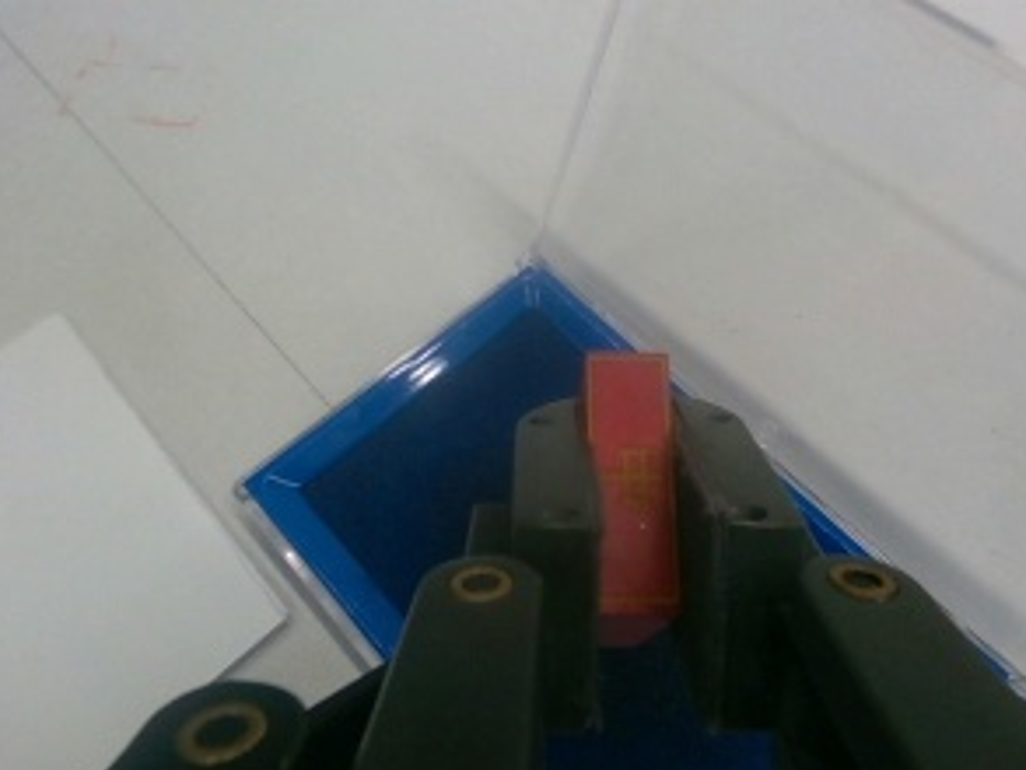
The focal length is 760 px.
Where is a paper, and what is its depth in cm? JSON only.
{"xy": [43, 596], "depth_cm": 16.1}
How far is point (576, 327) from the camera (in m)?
0.171
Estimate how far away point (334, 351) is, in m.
0.188
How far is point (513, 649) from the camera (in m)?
0.063
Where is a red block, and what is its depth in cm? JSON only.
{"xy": [632, 442], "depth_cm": 9.8}
